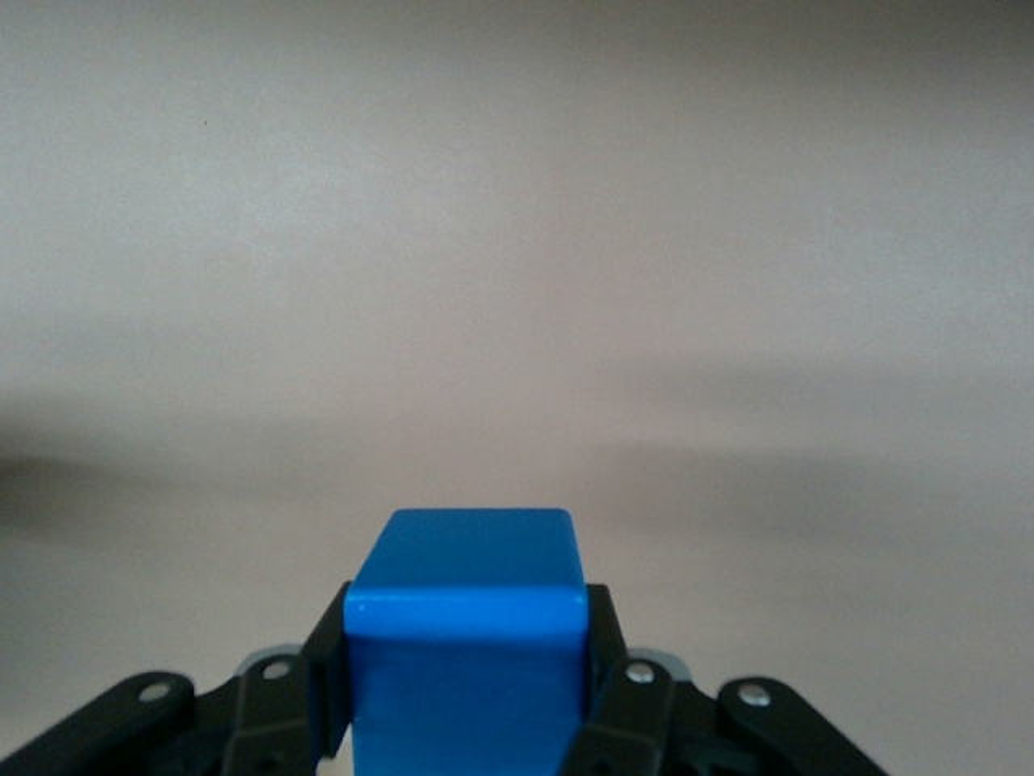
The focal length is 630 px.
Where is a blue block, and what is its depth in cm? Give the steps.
Location: (469, 598)
Edges: (348, 642), (585, 642)
Size in the image = 585 − 348 = 237 px
Real size ≈ 4.9 cm
Distance from the camera = focal length × real size / size in the image = 630 × 4.9 / 237 = 13.0 cm
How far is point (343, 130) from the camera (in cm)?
39.7
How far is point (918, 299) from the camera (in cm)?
40.3
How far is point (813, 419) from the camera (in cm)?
42.0
